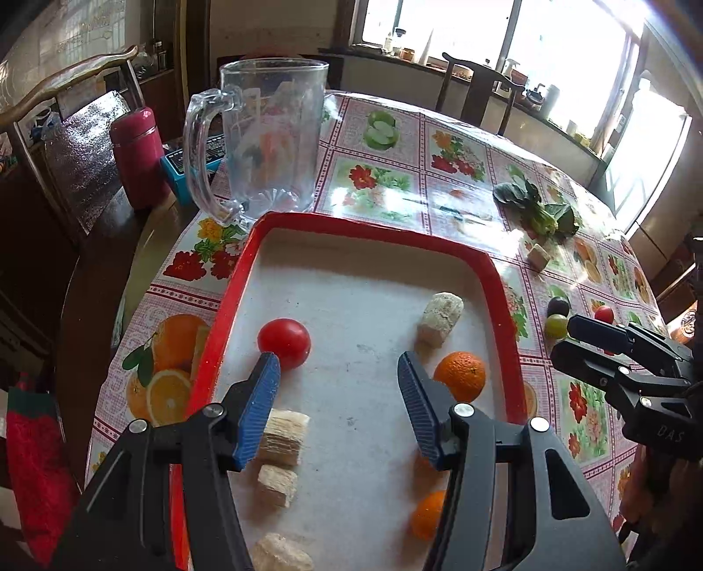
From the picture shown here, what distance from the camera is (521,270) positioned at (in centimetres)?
25.8

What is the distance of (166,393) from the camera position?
0.476 feet

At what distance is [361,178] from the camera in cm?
30.5

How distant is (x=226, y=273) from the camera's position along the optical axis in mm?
210

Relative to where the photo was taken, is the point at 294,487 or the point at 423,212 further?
the point at 423,212

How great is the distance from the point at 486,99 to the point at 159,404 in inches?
62.60

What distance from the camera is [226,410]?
0.245 feet

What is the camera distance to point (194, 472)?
48 mm

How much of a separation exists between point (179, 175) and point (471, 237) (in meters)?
0.327

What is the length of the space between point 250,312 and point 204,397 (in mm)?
71

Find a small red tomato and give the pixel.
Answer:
(284, 343)

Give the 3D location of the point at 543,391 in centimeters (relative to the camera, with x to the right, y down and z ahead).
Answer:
(18.2, 9.1, 17.5)

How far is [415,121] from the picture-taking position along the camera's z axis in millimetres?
353

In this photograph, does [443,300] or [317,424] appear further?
[443,300]

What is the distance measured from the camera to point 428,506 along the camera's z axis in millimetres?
105

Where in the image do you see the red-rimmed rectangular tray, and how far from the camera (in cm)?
[228,308], 16.3 cm

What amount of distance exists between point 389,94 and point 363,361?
1.523 metres

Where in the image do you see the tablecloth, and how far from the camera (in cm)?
(474, 211), 30.4 cm

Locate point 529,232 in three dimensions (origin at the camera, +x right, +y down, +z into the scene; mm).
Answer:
(269, -78, 305)
